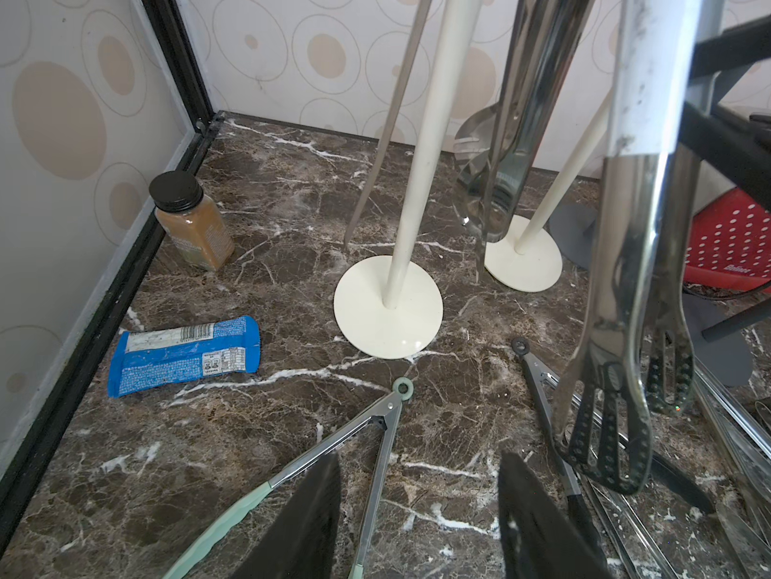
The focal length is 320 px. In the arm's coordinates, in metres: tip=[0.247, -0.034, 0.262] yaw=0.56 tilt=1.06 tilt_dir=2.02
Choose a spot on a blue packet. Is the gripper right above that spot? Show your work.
Blue packet: at (182, 354)
Spot straight below the gripper: (370, 502)
Offset right in the image: about -0.198 m
Offset up in the image: about 0.118 m
Image right, in the arm's axes = (cos(yaw), sin(yaw)) = (cos(0.56), sin(0.56)) = (0.847, 0.531)
Image up, in the arm's axes = (-sin(yaw), cos(yaw)) = (-0.531, 0.847)
Move = offset right * image right + offset up * image up = -0.198 * (0.847, 0.531) + 0.118 * (-0.531, 0.847) = (-0.230, -0.005) m
Target = tip + move = (0.247, -0.034) + (-0.230, -0.005) = (0.017, -0.039) m
Distance to move = sqrt((-0.230)^2 + (-0.005)^2) = 0.230 m
Lined up (within 0.02 m)? 0.230 >= 0.02, so no
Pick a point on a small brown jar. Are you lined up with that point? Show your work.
Small brown jar: at (188, 215)
Spot straight below the gripper: (370, 502)
Offset right in the image: about -0.203 m
Offset up in the image: about 0.226 m
Image right, in the arm's axes = (cos(yaw), sin(yaw)) = (cos(0.56), sin(0.56)) = (0.847, 0.531)
Image up, in the arm's axes = (-sin(yaw), cos(yaw)) = (-0.531, 0.847)
Move = offset right * image right + offset up * image up = -0.203 * (0.847, 0.531) + 0.226 * (-0.531, 0.847) = (-0.292, 0.084) m
Target = tip + move = (0.247, -0.034) + (-0.292, 0.084) = (-0.045, 0.050) m
Distance to move = sqrt((-0.292)^2 + 0.084^2) = 0.304 m
Lined up (within 0.02 m)? 0.304 >= 0.02, so no
